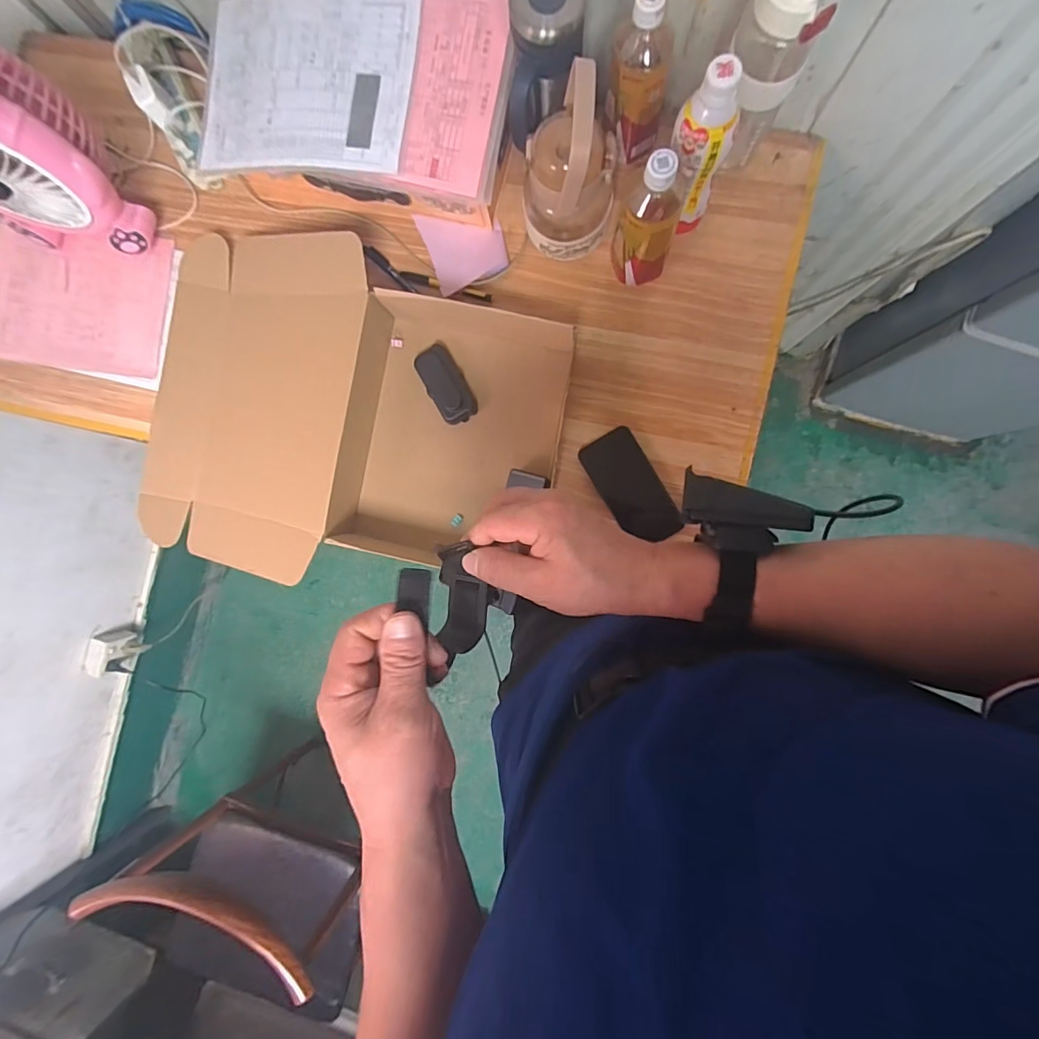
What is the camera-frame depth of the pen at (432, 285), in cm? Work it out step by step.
Opposite edges: (392, 278), (492, 298)
Physical span parallel to the image plane ≈ 14.3 cm
Span in the image = √((492 - 392)² + (298 - 278)²) = 102 px
Focal length ≈ 490 px
Depth = focal length × physical span / span in the image = 490 × 14.3 / 102 = 68.7 cm
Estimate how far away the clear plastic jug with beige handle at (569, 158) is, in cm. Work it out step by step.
Opposite edges: (577, 56), (566, 260)
Physical span parallel to the image plane ≈ 23.8 cm
Span in the image = √((577 - 566)² + (260 - 56)²) = 204 px
Depth = focal length × physical span / span in the image = 490 × 23.8 / 204 = 57.2 cm
